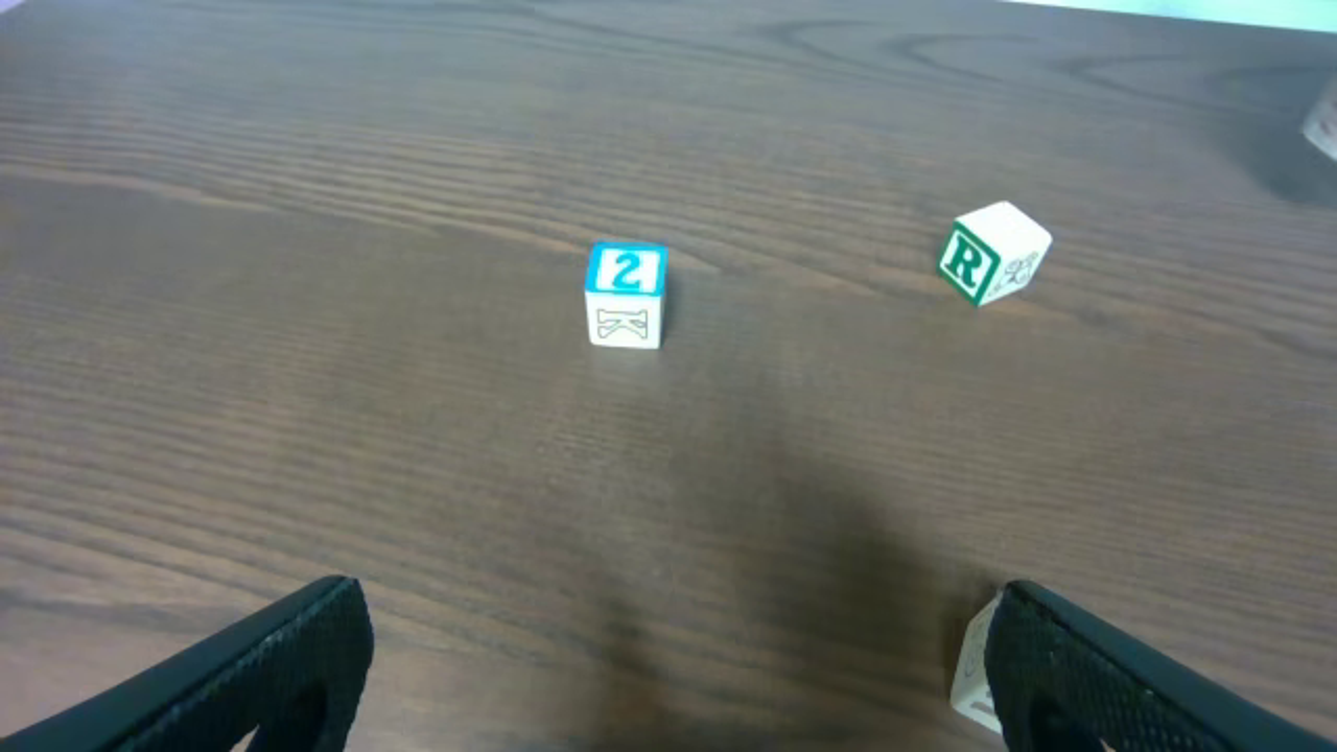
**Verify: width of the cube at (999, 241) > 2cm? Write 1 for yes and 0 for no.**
1

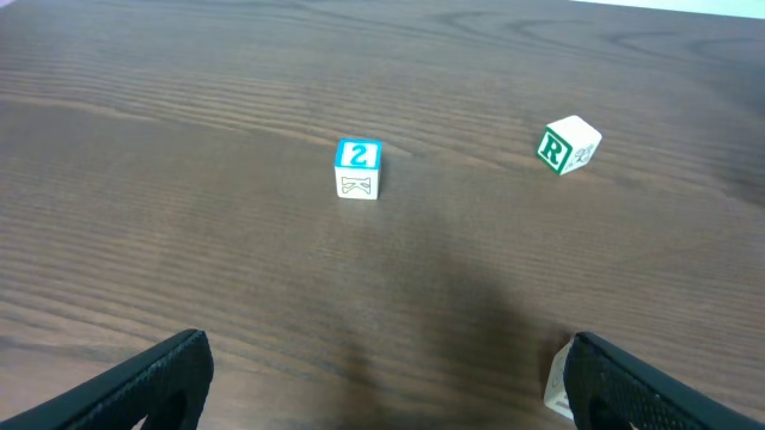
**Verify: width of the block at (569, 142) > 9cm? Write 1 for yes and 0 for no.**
0

